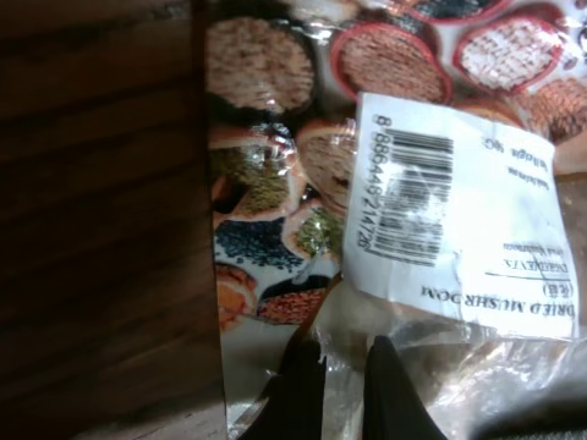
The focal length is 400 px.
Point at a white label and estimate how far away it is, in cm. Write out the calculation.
Position in the image: (456, 245)
Endpoints: (453, 318), (482, 118)
Size in the image = sqrt((482 - 453)^2 + (318 - 118)^2) = 202 px
Real size ≈ 5.0 cm
Depth = focal length * real size / size in the image = 400 * 5.0 / 202 = 9.9 cm
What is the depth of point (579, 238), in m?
0.115
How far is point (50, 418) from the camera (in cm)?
7.2
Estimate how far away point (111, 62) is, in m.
0.059
